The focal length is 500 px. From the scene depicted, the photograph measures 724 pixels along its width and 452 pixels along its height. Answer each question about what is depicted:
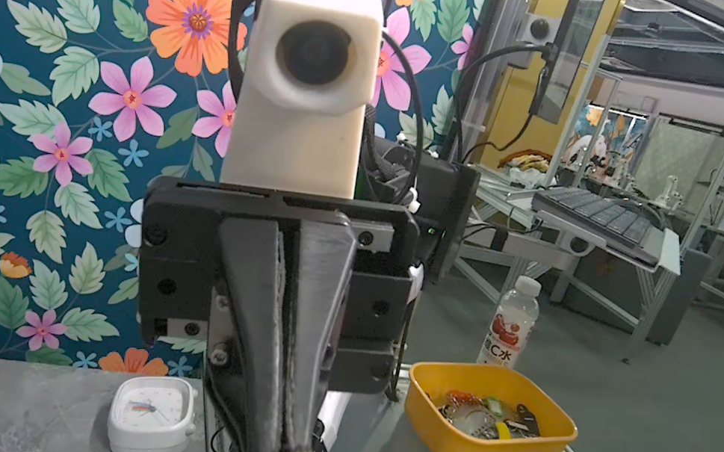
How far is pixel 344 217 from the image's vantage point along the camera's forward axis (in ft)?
0.629

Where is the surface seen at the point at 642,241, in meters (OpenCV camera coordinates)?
(0.338, 0.017, 0.650)

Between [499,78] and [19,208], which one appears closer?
[19,208]

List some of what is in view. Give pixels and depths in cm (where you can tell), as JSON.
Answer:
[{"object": "yellow bowl", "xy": [489, 420], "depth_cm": 80.3}, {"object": "water bottle", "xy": [512, 323]}]

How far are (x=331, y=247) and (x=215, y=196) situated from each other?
4.8 cm

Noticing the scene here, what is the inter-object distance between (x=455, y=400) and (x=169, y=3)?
67.5 centimetres

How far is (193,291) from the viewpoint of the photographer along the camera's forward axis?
188mm

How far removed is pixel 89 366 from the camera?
2.315ft

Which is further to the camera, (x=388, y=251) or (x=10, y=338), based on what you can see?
(x=10, y=338)

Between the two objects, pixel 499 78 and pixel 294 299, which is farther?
pixel 499 78

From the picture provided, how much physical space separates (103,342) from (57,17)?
416mm

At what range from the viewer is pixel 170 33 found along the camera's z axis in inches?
23.43

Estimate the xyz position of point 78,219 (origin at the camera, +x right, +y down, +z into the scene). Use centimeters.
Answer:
(-38.2, -0.9, 63.7)

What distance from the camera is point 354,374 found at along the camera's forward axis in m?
0.203

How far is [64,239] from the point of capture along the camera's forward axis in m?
0.640

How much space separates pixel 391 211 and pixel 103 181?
0.559 m

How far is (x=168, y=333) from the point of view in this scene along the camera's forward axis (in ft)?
0.633

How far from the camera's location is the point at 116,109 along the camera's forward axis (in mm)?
606
